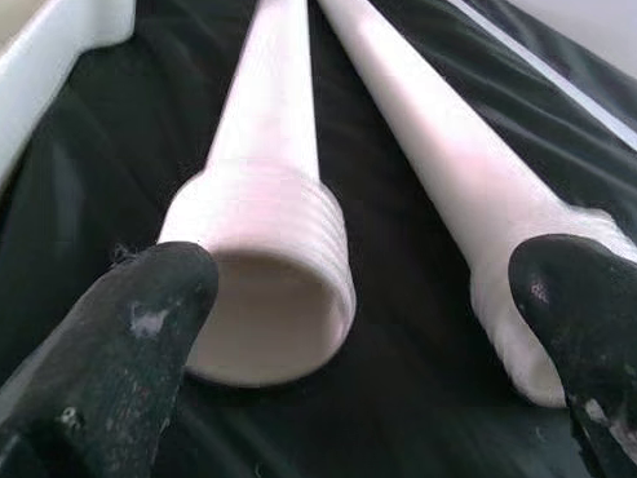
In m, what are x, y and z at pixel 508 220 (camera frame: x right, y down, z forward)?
(0.050, -0.005, 0.136)

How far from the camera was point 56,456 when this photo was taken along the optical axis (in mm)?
57

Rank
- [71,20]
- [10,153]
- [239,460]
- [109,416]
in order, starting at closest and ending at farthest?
[109,416], [239,460], [10,153], [71,20]

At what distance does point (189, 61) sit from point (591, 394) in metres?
0.242

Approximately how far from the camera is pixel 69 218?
0.512 ft

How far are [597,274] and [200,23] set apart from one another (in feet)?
0.909

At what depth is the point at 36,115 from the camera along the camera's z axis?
19.3 centimetres

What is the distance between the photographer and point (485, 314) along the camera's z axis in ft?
0.417

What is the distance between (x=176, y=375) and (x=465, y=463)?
74mm

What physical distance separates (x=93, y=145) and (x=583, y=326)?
171 mm

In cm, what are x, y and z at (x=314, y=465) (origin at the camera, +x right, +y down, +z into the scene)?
(-0.1, 4.8, 11.1)

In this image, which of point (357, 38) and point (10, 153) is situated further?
point (357, 38)

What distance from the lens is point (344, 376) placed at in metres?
0.130

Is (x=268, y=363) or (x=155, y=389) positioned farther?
(x=268, y=363)

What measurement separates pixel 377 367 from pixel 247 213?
0.173 ft

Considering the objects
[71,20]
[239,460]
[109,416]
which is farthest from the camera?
[71,20]

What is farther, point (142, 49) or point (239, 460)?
point (142, 49)

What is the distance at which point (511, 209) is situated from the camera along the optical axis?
139 mm

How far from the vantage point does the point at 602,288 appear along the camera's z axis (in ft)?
0.246

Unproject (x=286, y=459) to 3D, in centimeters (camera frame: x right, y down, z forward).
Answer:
(-0.7, 4.6, 11.1)

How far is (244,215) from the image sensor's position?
0.374ft

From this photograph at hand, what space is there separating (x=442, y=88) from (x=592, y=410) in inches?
6.24

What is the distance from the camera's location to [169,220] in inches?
4.84
